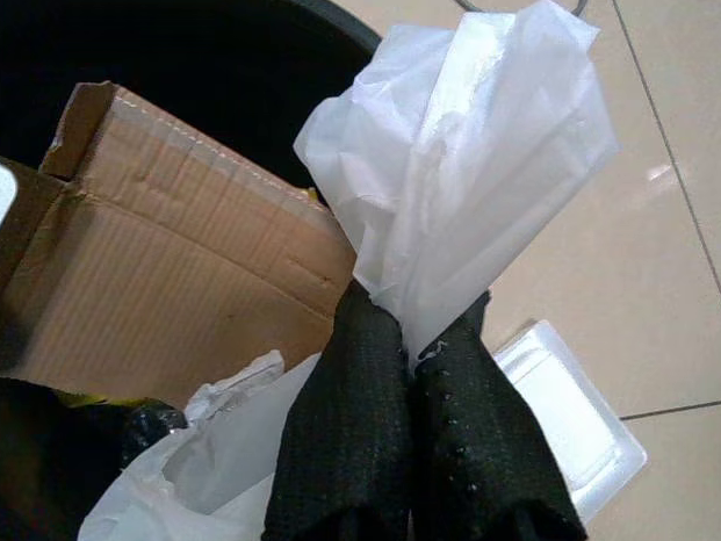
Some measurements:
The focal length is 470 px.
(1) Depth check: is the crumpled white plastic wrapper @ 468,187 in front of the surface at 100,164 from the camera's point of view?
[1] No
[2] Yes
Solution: 2
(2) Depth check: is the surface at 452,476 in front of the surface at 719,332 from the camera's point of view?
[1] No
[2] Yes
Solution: 2
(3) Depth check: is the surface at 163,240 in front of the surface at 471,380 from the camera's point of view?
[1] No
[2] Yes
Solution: 1
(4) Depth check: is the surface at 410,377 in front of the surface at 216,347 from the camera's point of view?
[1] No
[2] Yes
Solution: 2
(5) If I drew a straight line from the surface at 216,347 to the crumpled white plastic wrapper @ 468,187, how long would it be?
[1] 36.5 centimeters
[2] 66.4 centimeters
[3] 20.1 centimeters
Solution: 3
